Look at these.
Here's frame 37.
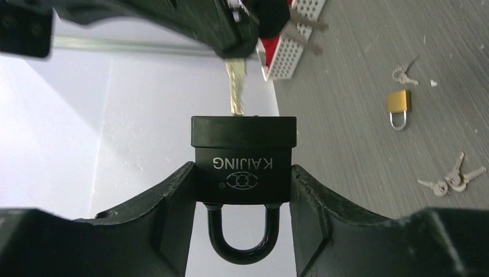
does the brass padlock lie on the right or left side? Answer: right
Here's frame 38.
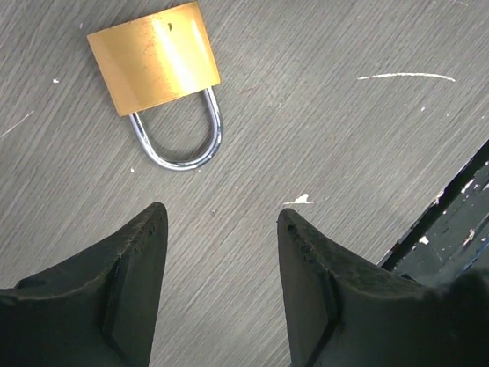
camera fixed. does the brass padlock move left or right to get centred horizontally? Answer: right
